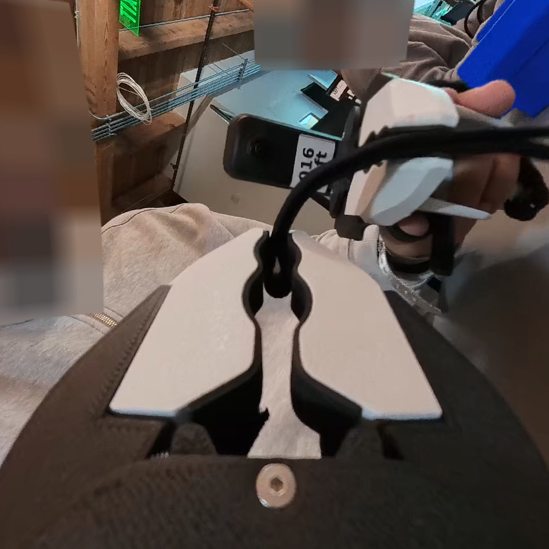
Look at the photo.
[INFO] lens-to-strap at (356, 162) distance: 112 millimeters
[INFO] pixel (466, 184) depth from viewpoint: 179 millimeters
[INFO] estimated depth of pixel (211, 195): 4864 millimeters
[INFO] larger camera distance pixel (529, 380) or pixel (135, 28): Pixel (135, 28)
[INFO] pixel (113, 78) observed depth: 2691 millimeters
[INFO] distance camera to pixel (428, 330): 84 millimeters
